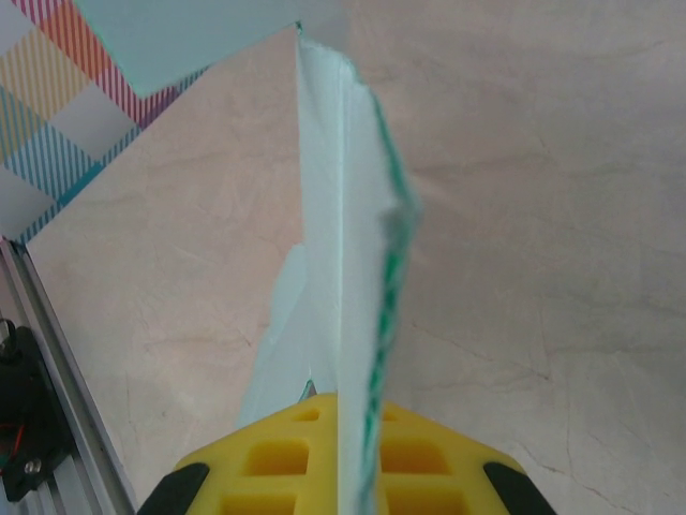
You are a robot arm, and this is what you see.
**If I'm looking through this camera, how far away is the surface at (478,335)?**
303 mm

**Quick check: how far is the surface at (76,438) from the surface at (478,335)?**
373 mm

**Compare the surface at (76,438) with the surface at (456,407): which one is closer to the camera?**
The surface at (456,407)

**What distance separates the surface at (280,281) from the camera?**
380 mm

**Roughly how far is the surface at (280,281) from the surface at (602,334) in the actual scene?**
251 mm

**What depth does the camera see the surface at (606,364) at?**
264 mm

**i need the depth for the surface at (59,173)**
639 mm

